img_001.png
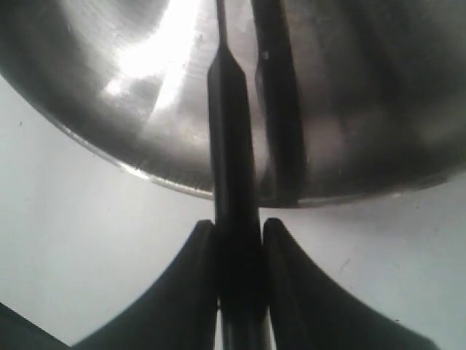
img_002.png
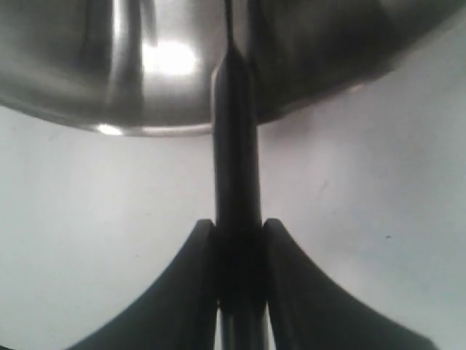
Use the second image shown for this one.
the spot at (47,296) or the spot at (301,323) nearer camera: the spot at (301,323)
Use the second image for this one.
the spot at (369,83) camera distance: 11 cm
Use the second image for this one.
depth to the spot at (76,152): 15 cm
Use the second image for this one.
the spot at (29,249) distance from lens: 18 cm
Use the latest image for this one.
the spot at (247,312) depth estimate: 9 cm
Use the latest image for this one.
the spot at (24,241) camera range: 18 cm
